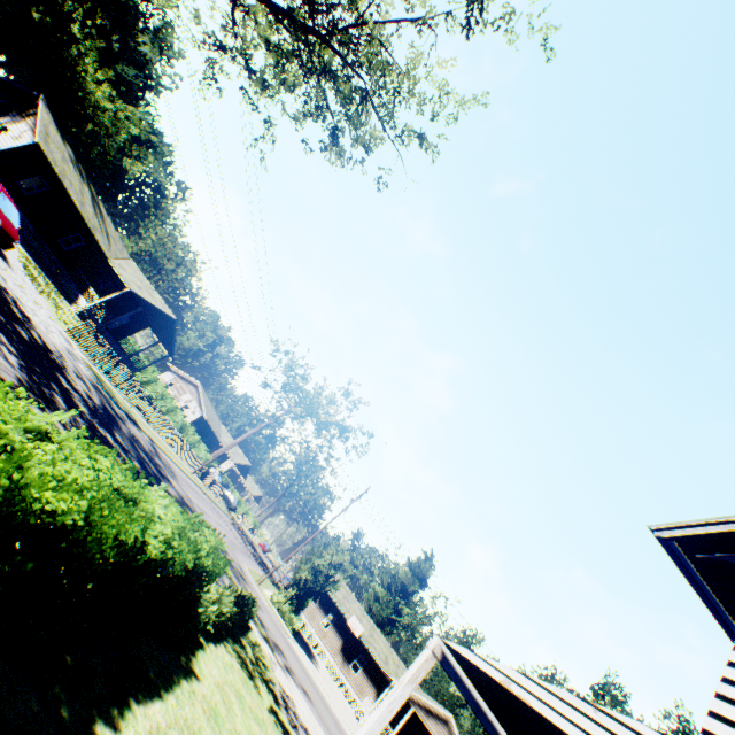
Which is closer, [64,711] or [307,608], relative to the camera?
[64,711]

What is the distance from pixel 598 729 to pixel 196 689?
7315mm

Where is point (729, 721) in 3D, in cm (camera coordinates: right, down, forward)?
(419, 409, 425)

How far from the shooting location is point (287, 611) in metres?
29.2

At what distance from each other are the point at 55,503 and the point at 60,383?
12.7 metres

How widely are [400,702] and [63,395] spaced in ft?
42.4

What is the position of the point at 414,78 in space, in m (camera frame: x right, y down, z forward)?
(2.22, -13.77, 17.52)

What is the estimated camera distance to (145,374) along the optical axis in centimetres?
4594

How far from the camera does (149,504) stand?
187 inches

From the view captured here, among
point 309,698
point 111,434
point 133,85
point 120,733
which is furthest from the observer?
point 133,85

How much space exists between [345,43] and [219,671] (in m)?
23.3

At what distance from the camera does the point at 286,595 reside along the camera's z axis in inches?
1220

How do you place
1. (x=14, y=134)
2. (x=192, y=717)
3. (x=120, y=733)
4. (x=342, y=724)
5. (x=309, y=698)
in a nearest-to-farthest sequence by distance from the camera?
(x=120, y=733), (x=192, y=717), (x=309, y=698), (x=342, y=724), (x=14, y=134)

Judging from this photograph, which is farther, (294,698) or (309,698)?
(309,698)

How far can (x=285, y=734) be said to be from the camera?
11.2 meters

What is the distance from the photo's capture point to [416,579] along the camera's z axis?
53188mm

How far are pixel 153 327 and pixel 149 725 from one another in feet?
122

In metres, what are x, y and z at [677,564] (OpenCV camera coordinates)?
(5.43, 3.45, 6.45)

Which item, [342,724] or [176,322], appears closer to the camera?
[342,724]

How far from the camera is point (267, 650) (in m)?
15.9

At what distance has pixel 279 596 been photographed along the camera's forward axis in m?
29.9

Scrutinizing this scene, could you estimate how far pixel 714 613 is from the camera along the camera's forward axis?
6.37 m

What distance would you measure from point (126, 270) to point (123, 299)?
4027mm
